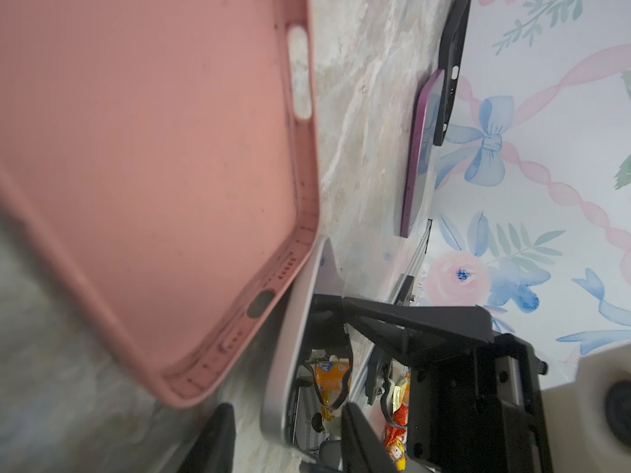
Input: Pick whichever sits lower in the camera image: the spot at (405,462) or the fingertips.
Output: the spot at (405,462)
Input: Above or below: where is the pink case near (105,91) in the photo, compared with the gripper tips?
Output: above
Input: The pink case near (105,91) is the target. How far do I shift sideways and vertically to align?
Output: 2.8 cm to the left, 8.7 cm up
